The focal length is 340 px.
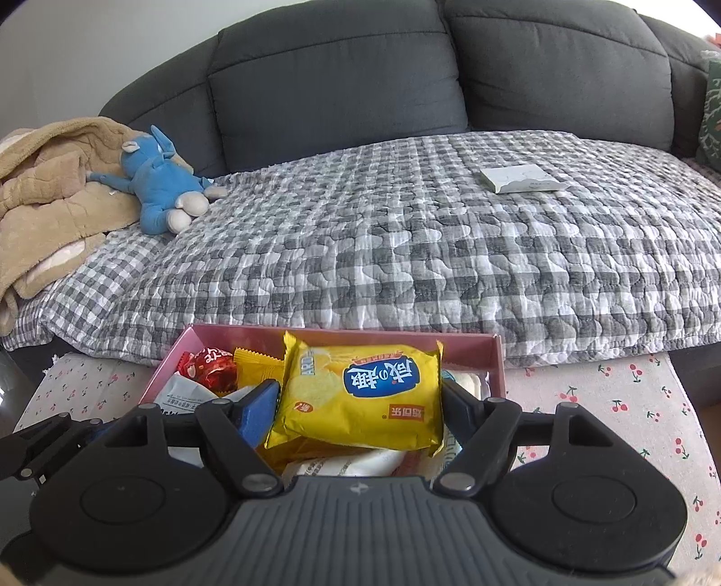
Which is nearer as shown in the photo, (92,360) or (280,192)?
(92,360)

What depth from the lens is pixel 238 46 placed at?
608 mm

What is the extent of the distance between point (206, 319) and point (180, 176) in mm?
434

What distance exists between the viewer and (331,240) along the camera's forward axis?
31.0cm

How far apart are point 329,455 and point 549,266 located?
0.21 meters

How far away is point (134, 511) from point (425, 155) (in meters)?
0.56

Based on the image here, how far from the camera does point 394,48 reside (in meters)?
0.56

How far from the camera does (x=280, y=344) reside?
0.813 feet

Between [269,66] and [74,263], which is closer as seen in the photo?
[74,263]

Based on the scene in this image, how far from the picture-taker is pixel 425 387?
12.4cm

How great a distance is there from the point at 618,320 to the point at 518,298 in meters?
0.09

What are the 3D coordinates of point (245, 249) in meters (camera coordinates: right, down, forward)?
(-0.121, -0.062, 0.344)

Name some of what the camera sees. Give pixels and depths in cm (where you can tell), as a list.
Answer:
- red wrapped sweet (216,368): 24.2 cm
- white flat box (518,178): 31.1 cm
- tan blanket (50,199)
- checked quilt (406,253): 27.0 cm
- blue plush toy (162,189): 55.1 cm
- yellow cracker packet (361,397): 12.6 cm

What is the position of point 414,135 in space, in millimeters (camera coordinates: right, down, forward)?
(116, -348, 612)

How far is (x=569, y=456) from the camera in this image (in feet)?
0.19

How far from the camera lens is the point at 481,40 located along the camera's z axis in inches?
19.96

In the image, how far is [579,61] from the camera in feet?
1.47

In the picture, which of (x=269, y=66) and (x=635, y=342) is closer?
(x=635, y=342)
